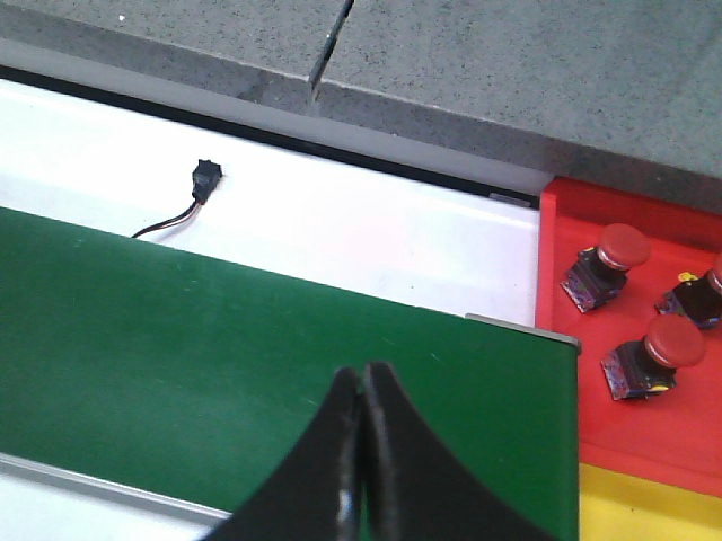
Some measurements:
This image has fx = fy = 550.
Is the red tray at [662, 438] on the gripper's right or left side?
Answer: right
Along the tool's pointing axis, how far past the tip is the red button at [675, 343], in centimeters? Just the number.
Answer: 22.1
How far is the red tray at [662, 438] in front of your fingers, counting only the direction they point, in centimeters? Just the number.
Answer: 23.1
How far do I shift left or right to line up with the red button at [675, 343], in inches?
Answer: 8.1 right
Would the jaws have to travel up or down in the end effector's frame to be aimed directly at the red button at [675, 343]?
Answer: down
